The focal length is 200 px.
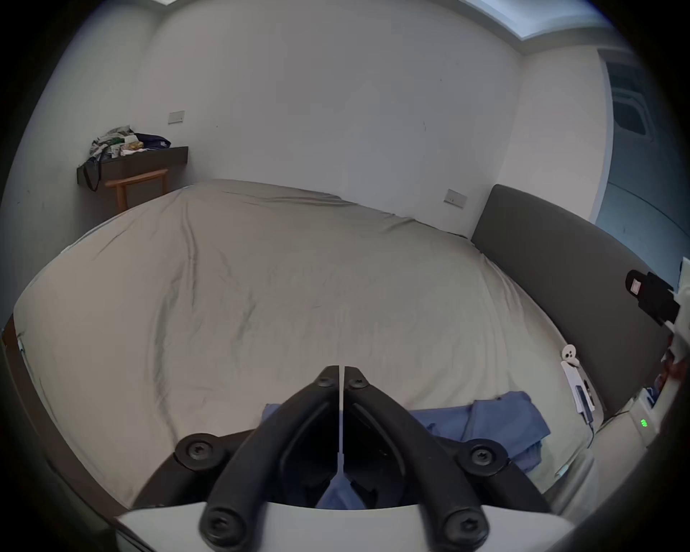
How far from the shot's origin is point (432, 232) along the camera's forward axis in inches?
47.91

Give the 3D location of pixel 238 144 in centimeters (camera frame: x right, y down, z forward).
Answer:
(-72.3, -89.8, 107.3)

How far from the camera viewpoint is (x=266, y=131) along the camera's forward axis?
40.96 inches

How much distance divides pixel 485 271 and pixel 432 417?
2.946ft

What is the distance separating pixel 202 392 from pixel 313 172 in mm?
1305

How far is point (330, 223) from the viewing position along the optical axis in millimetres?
835

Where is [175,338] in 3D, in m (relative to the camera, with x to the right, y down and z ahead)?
(-0.273, 0.099, 0.245)

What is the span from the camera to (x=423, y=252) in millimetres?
834

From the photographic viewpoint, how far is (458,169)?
1.153m

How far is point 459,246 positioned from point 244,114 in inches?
64.57

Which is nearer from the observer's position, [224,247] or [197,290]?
[197,290]

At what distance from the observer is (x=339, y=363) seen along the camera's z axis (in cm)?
30.5

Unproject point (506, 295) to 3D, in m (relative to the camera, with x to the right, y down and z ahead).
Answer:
(0.701, 0.078, 0.711)

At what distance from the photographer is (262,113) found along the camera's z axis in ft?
3.179

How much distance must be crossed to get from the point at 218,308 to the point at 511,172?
1757 mm

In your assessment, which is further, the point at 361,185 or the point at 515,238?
the point at 361,185

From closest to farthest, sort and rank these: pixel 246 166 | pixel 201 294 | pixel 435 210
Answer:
1. pixel 201 294
2. pixel 246 166
3. pixel 435 210

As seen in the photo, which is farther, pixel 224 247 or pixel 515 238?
pixel 515 238

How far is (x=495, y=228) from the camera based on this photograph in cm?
111.5

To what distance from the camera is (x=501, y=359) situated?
381mm

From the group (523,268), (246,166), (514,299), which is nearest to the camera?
(514,299)

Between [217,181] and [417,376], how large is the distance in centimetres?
149.4

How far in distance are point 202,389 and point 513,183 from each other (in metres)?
1.757
